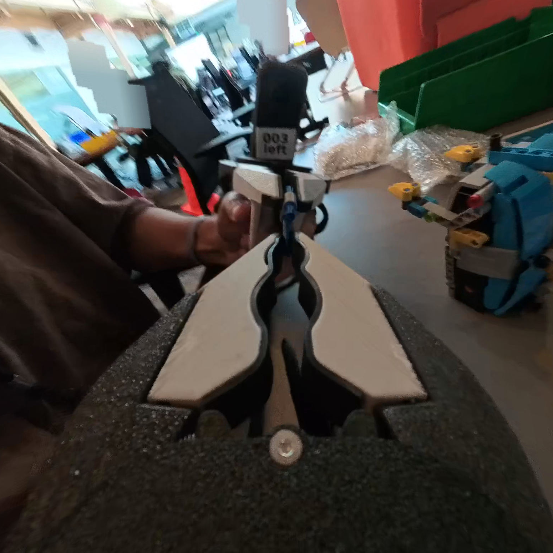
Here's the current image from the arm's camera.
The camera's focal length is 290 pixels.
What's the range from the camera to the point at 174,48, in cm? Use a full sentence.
The camera is separated from the point at 174,48 by 477.4 centimetres.
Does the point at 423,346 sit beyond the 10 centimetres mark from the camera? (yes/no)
No.
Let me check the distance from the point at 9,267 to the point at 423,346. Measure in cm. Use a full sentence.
The direct distance between the point at 9,267 and the point at 423,346 works out to 36.4 centimetres.
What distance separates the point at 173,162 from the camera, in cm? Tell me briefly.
The depth of the point at 173,162 is 349.3 centimetres.
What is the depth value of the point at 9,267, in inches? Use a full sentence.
The distance between the lens and the point at 9,267 is 11.3 inches.
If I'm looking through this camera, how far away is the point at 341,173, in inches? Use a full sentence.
Looking through the camera, the point at 341,173 is about 19.1 inches away.
